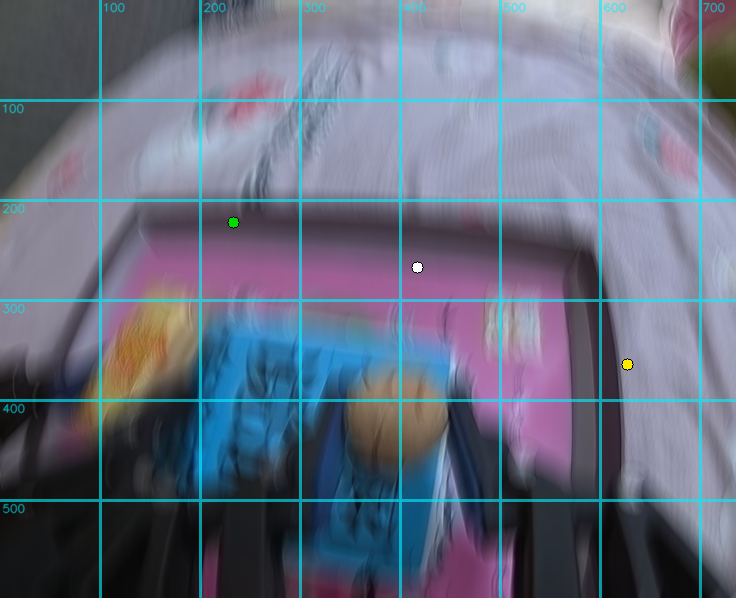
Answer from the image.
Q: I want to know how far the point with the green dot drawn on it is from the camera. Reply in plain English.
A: The distance from the camera to the point with the green dot drawn on it is 21.7 cm.
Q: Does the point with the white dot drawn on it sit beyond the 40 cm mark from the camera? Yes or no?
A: No.
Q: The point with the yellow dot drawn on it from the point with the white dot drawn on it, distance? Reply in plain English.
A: distance from the point with the yellow dot drawn on it to the point with the white dot drawn on it is roughly 12.8 cm
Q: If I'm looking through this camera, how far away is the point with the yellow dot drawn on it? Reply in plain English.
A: The point with the yellow dot drawn on it lies at roughly 15.4 cm from the camera.
